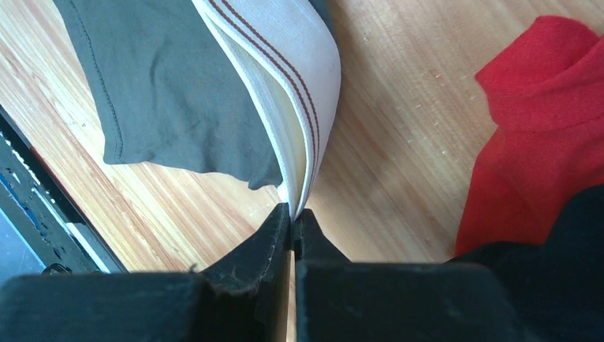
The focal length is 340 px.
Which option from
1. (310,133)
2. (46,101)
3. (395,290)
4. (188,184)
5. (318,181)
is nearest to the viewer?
(395,290)

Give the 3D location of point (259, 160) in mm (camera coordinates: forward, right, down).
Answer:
(177, -22, -5)

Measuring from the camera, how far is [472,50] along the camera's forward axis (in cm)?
11.2

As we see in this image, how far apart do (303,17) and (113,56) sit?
14.3 centimetres

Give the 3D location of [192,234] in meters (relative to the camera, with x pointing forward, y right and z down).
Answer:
(0.230, -0.074, 0.043)

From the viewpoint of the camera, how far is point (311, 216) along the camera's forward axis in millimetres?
131

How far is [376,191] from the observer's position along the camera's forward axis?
14.9 centimetres

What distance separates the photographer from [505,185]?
0.104 metres

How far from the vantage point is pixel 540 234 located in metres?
0.093

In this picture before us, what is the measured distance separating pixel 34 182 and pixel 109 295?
0.385 m

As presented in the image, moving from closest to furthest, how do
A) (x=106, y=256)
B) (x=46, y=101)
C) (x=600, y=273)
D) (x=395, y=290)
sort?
(x=395, y=290)
(x=600, y=273)
(x=46, y=101)
(x=106, y=256)

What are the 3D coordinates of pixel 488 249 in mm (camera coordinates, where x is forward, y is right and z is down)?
(107, 60, 25)

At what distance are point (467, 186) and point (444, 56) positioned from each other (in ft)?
0.161

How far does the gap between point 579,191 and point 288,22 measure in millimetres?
97

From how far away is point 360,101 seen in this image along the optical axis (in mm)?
138

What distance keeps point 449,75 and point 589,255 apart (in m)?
0.069

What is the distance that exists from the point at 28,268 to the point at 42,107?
274mm

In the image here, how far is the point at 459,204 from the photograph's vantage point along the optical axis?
13.3 centimetres

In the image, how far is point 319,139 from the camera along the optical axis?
0.125 m

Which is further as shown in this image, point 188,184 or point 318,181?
point 188,184

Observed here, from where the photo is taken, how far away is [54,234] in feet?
1.152

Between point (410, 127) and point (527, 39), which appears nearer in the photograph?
point (527, 39)

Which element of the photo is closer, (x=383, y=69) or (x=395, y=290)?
(x=395, y=290)
